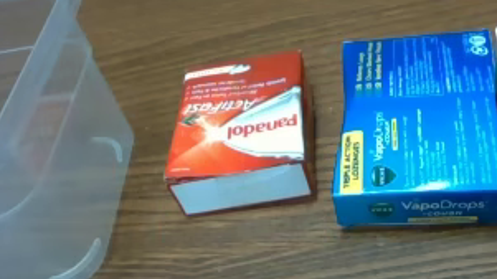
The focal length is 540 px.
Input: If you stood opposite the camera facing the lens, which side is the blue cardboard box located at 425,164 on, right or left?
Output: left
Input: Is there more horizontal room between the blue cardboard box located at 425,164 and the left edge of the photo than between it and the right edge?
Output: yes
